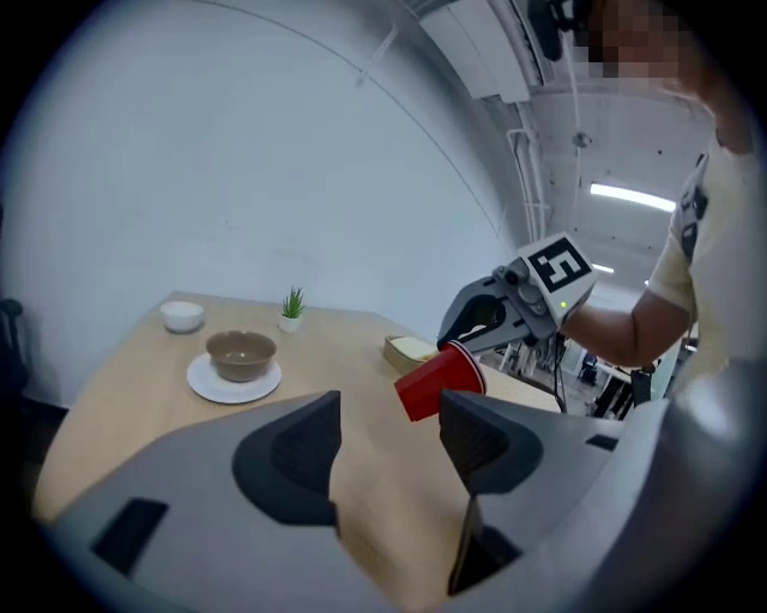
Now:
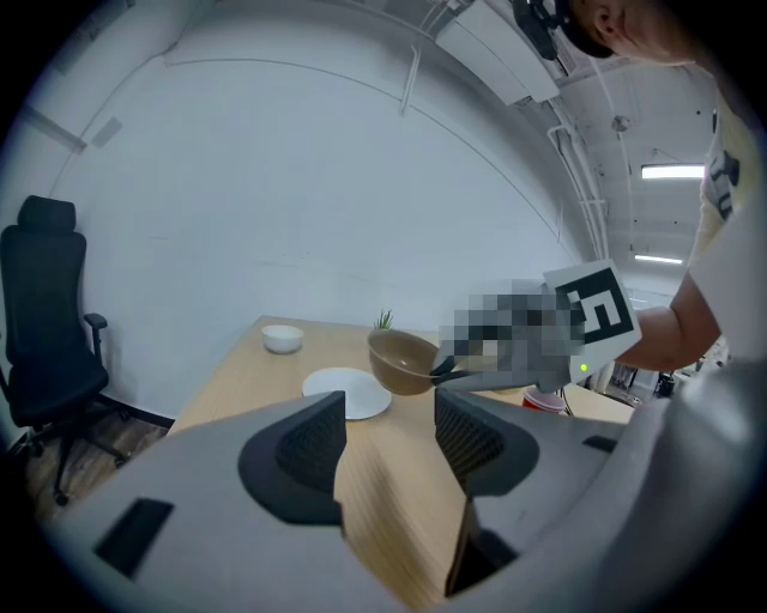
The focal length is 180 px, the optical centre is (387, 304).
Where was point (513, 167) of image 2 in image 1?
[465, 160]
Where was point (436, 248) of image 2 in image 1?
[370, 228]
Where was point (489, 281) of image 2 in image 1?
[423, 267]
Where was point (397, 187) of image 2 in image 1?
[335, 159]
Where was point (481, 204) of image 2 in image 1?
[424, 190]
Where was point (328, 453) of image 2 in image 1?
on the gripper
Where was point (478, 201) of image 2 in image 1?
[421, 187]
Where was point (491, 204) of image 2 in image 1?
[435, 191]
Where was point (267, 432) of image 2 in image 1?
on the gripper
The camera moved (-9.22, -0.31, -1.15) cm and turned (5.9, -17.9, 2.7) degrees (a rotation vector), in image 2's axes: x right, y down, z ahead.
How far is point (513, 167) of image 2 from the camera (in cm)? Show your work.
In image 1: (465, 160)
Lens distortion: too large to triangulate
Depth: about 131.5 cm
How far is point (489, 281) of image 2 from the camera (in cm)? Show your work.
In image 1: (423, 267)
Lens distortion: too large to triangulate
Depth: about 129.7 cm
